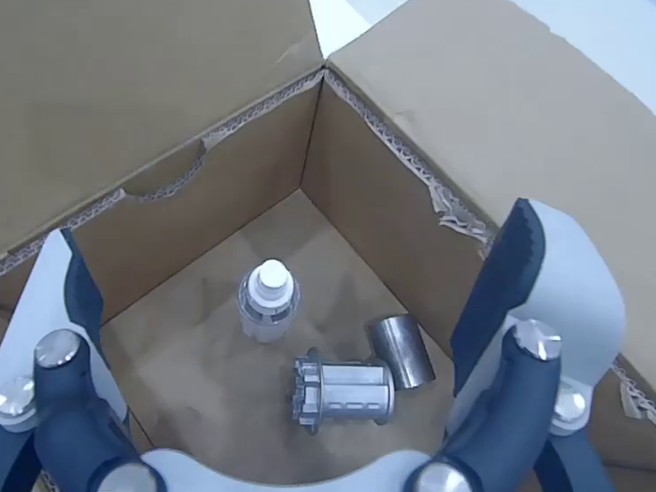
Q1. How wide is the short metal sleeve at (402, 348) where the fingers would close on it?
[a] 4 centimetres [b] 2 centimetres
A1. a

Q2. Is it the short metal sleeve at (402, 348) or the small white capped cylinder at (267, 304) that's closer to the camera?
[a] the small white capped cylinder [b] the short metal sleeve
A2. a

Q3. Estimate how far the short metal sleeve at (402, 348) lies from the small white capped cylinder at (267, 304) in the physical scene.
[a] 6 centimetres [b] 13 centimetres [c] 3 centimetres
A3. b

